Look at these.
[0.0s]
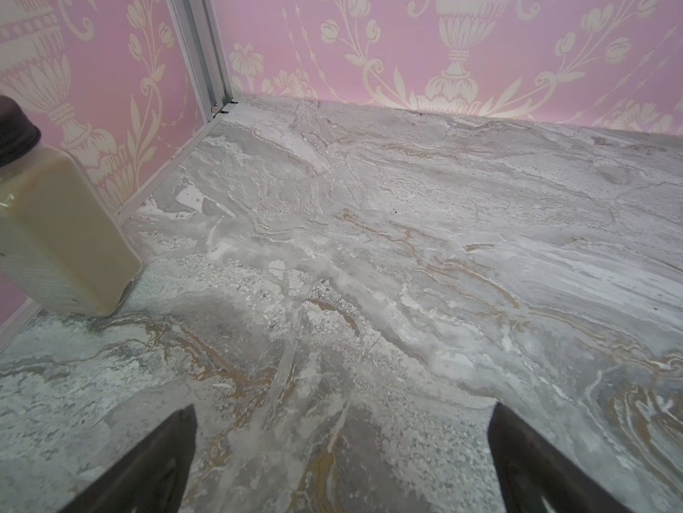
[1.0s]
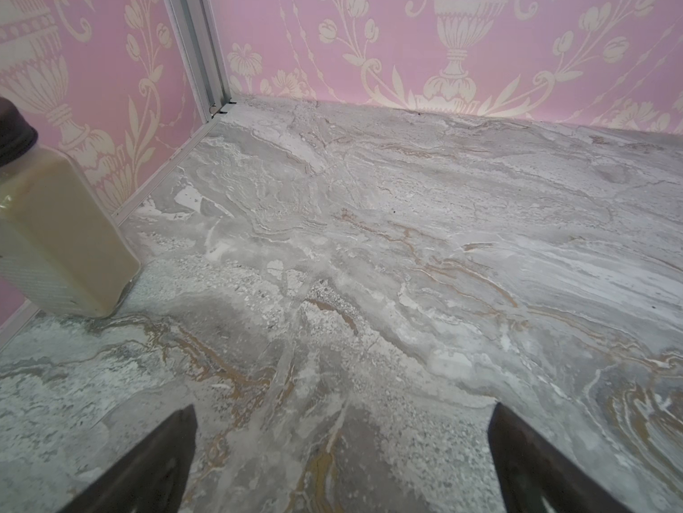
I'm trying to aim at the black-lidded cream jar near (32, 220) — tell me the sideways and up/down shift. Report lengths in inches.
5.4 inches to the left / 1.5 inches up
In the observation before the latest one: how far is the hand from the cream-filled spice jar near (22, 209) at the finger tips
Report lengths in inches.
6.1 inches
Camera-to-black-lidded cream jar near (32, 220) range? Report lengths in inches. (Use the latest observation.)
5.3 inches
